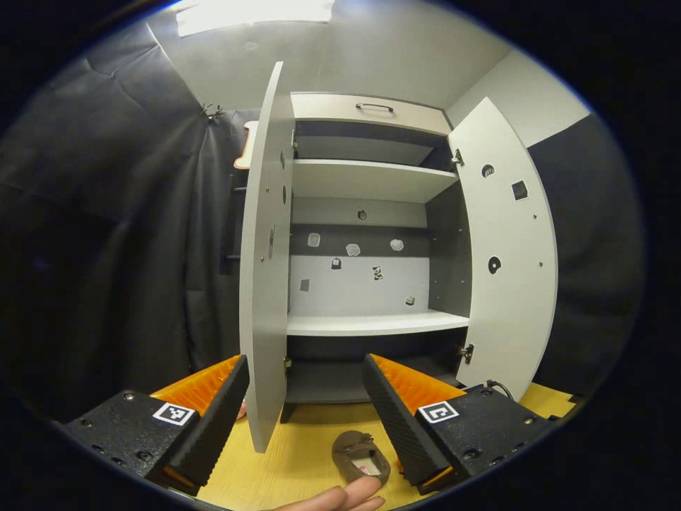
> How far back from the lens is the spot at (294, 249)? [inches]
approx. 28.6 in
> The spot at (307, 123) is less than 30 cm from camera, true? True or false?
false
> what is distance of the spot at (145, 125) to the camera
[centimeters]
approx. 37.1 cm
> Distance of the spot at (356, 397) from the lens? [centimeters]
approx. 42.6 cm
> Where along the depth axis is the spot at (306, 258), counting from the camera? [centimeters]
approx. 72.9 cm
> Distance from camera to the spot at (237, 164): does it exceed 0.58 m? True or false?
true
